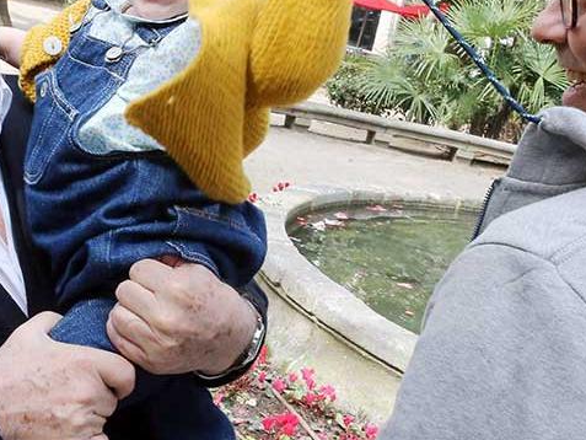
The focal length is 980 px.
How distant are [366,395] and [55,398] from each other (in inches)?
106

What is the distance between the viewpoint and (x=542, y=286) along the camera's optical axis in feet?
3.58

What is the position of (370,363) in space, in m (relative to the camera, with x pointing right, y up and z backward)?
(0.31, -0.58, -4.05)

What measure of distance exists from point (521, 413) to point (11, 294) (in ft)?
3.13

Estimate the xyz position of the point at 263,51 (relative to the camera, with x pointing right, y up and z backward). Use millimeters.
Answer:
(-46, 258, -1490)

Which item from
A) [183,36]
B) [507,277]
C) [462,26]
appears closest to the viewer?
[507,277]

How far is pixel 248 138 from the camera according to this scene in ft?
5.64

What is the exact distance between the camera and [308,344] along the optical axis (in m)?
4.35

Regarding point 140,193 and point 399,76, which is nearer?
point 140,193

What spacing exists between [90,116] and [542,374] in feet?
3.21

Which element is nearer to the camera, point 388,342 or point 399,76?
point 388,342

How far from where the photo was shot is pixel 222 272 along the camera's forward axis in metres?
1.80

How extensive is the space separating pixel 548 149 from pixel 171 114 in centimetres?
57

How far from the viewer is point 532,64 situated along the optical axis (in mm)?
11835

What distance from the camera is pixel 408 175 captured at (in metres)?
10.6

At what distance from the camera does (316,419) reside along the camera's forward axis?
411 centimetres

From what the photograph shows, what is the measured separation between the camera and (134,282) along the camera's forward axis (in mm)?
1629

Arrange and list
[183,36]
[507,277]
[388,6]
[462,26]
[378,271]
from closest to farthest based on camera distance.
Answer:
[507,277] < [183,36] < [378,271] < [462,26] < [388,6]

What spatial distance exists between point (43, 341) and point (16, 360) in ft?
0.19

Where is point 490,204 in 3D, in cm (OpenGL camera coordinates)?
(28, 2, -141)

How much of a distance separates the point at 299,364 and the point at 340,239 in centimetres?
245

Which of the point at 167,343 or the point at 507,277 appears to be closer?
the point at 507,277

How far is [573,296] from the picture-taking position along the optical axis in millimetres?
1076
